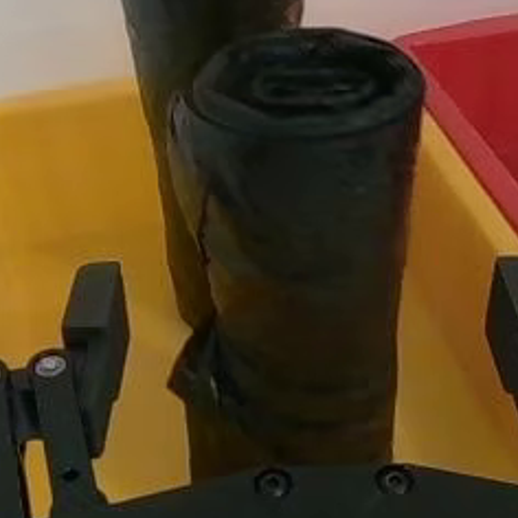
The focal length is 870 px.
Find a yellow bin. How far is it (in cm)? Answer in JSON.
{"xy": [58, 183], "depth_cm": 40.1}
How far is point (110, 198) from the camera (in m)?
0.41
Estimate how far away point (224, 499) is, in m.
0.12
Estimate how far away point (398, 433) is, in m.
0.33
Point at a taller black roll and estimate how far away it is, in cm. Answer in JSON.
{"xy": [295, 130], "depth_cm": 17.5}
